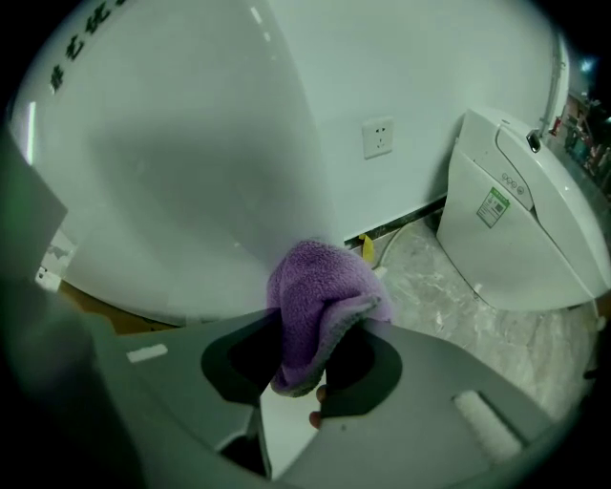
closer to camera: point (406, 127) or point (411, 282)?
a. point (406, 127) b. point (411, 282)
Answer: a. point (406, 127)
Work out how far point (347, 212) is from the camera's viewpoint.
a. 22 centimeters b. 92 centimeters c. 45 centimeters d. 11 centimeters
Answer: c. 45 centimeters
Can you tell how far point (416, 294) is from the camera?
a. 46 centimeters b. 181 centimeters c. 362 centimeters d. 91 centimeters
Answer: a. 46 centimeters
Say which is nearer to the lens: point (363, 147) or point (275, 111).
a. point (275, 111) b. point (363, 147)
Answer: a. point (275, 111)
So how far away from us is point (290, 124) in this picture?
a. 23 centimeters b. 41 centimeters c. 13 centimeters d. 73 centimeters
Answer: a. 23 centimeters
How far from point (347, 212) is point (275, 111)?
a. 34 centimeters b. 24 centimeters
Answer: a. 34 centimeters
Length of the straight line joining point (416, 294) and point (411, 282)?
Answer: 5 centimeters
